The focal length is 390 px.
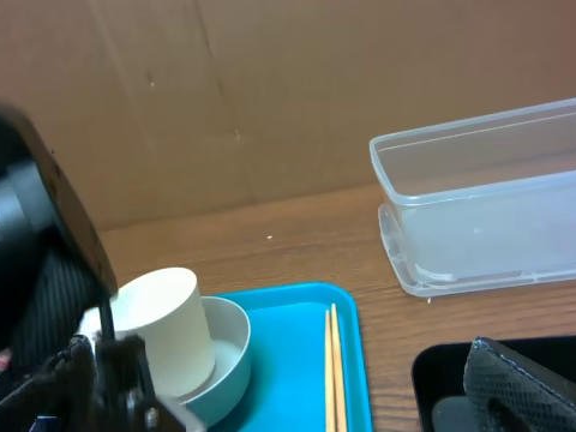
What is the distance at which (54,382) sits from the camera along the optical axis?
0.078m

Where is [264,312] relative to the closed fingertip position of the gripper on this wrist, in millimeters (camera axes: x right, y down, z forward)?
(-22, 64, 303)

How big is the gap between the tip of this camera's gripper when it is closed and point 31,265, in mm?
67

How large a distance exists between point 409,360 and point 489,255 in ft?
0.402

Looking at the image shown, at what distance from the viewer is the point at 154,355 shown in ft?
0.911

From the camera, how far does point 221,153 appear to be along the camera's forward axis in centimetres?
61.9

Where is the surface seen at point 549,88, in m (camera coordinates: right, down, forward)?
(0.360, -0.176, 0.540)

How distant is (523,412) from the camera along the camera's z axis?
75 mm

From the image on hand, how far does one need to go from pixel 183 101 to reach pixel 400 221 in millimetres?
395

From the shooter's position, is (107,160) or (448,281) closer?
(448,281)

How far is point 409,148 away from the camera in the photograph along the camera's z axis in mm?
466

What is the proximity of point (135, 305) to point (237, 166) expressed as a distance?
0.364m

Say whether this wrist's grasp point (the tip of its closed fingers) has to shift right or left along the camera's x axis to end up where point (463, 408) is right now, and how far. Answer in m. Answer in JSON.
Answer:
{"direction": "right", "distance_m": 0.121}

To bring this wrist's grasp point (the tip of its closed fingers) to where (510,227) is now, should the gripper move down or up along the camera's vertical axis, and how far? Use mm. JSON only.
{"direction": "up", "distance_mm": 25}

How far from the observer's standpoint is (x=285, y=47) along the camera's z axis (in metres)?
0.538

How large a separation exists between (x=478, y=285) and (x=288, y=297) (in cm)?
18.0

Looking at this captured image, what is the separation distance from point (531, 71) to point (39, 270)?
623 millimetres

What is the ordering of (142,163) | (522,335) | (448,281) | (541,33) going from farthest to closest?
1. (142,163)
2. (541,33)
3. (448,281)
4. (522,335)

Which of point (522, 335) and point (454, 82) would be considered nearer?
point (522, 335)

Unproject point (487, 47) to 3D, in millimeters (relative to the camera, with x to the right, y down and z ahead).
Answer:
(266, -225, 521)

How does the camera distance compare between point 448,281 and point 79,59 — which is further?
point 79,59

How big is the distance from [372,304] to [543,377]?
31.6 centimetres

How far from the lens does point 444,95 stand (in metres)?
0.555

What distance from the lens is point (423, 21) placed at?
51.2 centimetres

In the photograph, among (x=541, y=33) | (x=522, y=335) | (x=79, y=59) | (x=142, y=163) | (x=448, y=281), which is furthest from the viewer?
(x=142, y=163)

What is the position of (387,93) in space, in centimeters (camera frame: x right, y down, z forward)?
(14.1, -17.6, 55.8)

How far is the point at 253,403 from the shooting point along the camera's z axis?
0.994 ft
